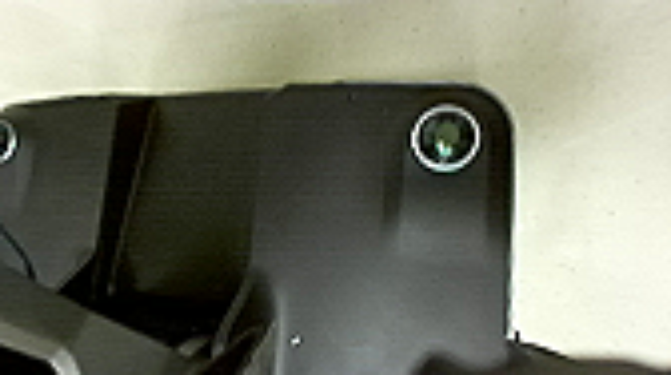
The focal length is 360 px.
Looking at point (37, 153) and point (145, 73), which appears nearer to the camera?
point (37, 153)

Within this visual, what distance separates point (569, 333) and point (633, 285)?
0.352 feet

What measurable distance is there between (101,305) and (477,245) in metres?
0.390

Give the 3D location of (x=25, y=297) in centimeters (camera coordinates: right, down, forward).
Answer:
(-19.6, 7.1, 22.9)

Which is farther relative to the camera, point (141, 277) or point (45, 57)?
point (45, 57)

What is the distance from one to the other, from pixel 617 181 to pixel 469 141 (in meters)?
0.356

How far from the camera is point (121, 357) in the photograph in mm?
228

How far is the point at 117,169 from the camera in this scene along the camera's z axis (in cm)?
42.1

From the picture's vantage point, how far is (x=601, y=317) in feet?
1.659

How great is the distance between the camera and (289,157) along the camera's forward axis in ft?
1.117

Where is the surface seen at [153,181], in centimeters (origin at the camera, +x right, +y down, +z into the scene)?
(-21.8, -0.6, 43.4)

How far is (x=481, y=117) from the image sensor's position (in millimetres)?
297

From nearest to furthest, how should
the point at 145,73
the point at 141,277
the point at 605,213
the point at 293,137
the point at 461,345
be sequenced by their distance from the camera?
1. the point at 461,345
2. the point at 293,137
3. the point at 141,277
4. the point at 605,213
5. the point at 145,73

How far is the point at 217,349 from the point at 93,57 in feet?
2.520

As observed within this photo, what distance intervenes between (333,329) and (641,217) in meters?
0.466

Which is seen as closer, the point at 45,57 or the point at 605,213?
the point at 605,213

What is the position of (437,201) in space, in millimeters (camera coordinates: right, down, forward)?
(86, 12, 303)

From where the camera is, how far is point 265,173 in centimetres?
34.5

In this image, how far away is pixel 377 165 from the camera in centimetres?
31.8

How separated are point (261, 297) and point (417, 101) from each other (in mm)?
223

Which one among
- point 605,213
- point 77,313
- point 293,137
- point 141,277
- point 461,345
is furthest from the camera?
point 605,213

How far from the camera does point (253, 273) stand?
1.098 feet

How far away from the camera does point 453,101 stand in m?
0.303
